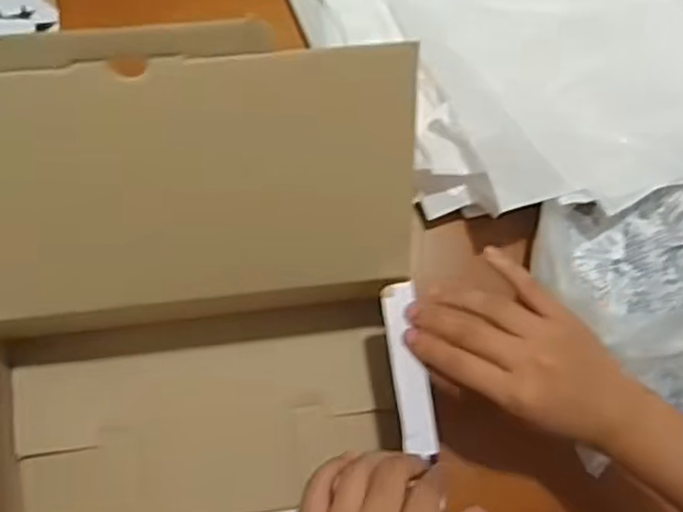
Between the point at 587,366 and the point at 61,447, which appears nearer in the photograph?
the point at 587,366

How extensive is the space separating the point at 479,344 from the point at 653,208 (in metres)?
0.208

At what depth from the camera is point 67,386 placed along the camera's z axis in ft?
1.627

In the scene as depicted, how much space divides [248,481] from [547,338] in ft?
0.798

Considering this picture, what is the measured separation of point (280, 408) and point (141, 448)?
10.3cm

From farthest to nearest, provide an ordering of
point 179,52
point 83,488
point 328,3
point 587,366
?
point 328,3 > point 83,488 > point 587,366 > point 179,52

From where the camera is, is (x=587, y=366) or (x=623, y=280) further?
(x=623, y=280)

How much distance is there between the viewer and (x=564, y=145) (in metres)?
0.514

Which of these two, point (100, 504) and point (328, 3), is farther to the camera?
point (328, 3)

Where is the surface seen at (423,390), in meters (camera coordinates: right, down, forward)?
(0.050, 0.082, 0.425)

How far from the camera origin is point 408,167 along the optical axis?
39.4 cm

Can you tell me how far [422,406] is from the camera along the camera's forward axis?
423mm

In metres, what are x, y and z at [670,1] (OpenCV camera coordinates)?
(0.250, -0.192, 0.558)

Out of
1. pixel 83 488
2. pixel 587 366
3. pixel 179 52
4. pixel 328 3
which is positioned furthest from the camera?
pixel 328 3

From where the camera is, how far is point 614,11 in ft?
1.817

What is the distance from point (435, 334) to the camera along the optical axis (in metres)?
0.411

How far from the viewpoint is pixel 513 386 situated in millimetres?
386

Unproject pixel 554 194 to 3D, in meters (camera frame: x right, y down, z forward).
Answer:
(0.144, -0.040, 0.486)

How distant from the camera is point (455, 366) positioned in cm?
40.1

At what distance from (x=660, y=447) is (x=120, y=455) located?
356mm

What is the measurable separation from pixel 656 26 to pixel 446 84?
0.562ft

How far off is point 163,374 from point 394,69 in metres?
0.275

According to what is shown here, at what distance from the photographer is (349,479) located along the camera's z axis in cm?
37.5
